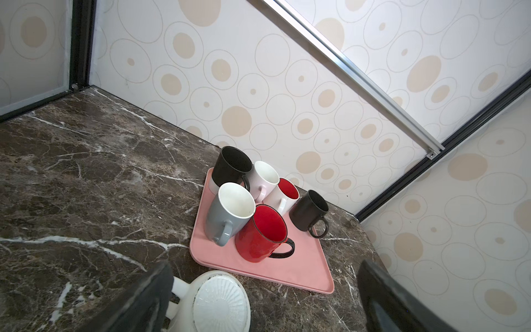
Reading the photo row by row from the top, which of the handle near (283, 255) or the white mug near (264, 187) would you reach first?

The white mug.

Without any mirroring error, which side of the gripper does the handle show up on in the camera image, right or left?

Right.

